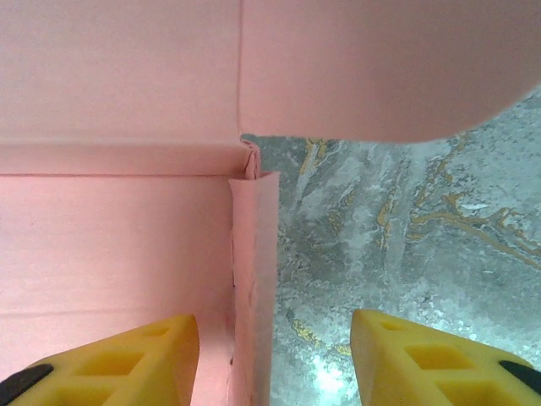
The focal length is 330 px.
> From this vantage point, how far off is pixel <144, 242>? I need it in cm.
Approximately 10.3cm.
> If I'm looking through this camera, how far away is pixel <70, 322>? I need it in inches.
4.0in from the camera.
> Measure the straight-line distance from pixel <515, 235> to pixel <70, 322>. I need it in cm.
About 15.9cm, straight-line.
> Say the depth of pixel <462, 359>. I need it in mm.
Estimated at 66mm.
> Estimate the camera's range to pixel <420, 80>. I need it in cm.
Close to 11.0cm.
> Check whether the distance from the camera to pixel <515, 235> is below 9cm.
No
